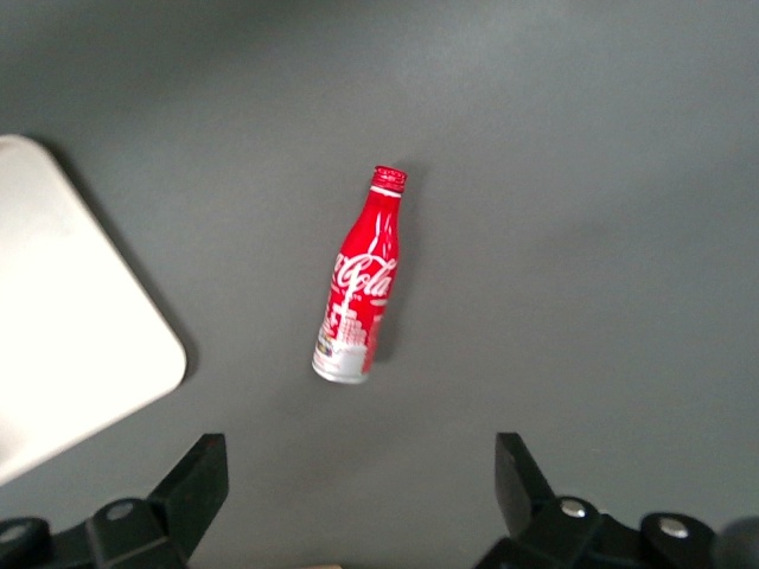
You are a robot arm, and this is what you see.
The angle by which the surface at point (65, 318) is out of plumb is 90°.
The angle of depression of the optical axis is 77°.
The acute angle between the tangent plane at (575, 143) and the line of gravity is 90°.
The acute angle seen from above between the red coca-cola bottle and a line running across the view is 76°.
